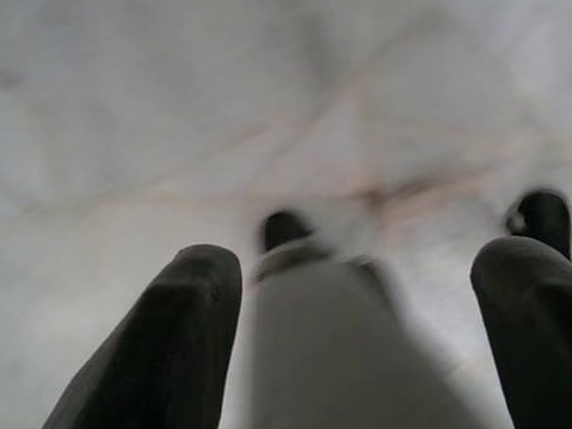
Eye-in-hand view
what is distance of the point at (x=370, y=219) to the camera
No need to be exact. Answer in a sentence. The point at (x=370, y=219) is at a depth of 616 millimetres.
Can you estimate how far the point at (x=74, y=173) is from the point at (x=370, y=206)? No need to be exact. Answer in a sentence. The Euclidean distance from the point at (x=370, y=206) to the point at (x=74, y=173) measures 363 millimetres.
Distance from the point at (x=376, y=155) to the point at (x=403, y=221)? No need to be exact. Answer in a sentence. The point at (x=376, y=155) lies at a distance from the point at (x=403, y=221) of about 93 millimetres.
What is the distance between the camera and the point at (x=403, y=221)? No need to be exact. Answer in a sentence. The distance between the lens and the point at (x=403, y=221) is 620 millimetres.
